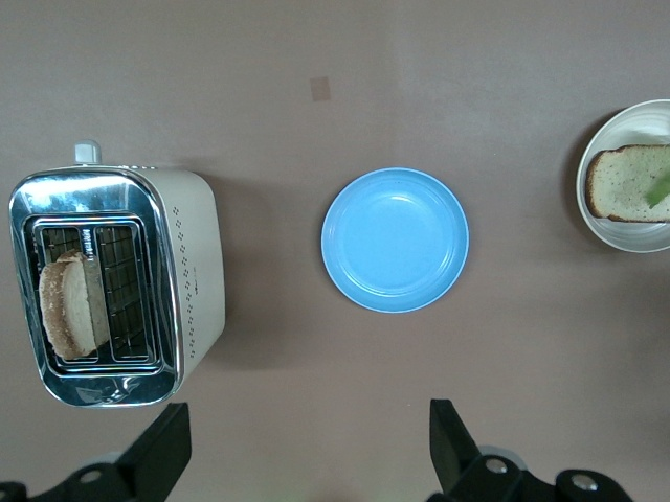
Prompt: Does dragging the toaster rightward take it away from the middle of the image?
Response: no

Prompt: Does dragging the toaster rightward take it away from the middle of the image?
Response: no

